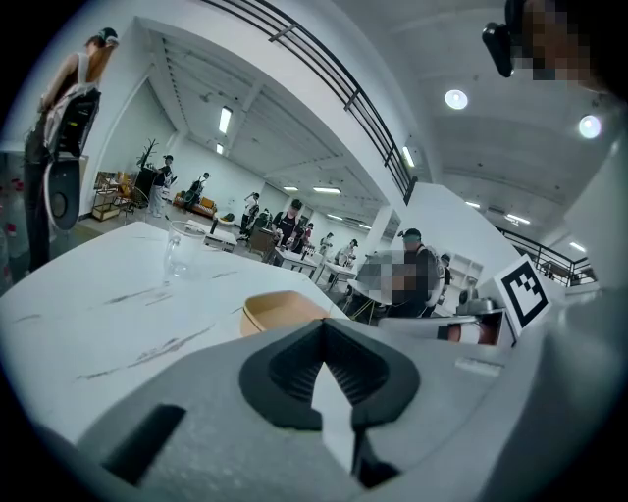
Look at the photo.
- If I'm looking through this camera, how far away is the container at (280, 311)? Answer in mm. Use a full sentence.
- The range from the camera to the container at (280, 311) is 315mm.
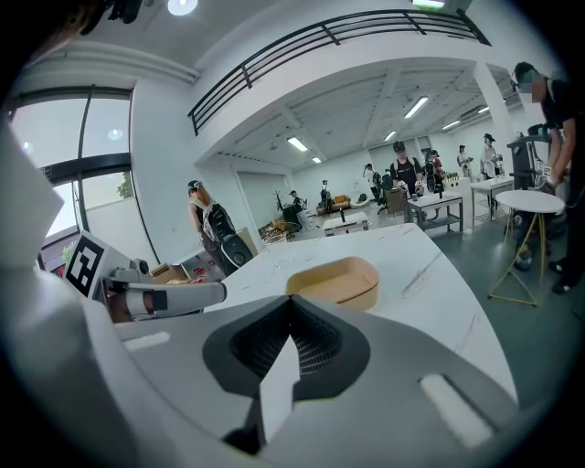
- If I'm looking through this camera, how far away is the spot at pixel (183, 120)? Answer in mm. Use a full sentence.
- The range from the camera to the spot at pixel (183, 120) is 2101mm.
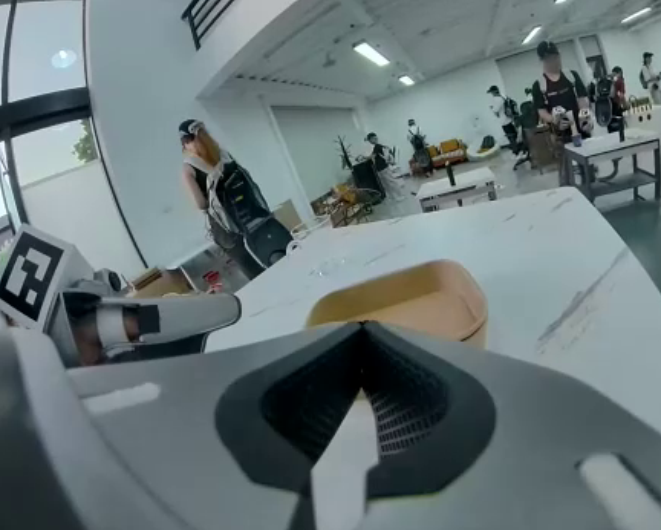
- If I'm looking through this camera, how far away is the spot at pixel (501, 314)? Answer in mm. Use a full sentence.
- The range from the camera to the spot at pixel (501, 314) is 200mm.
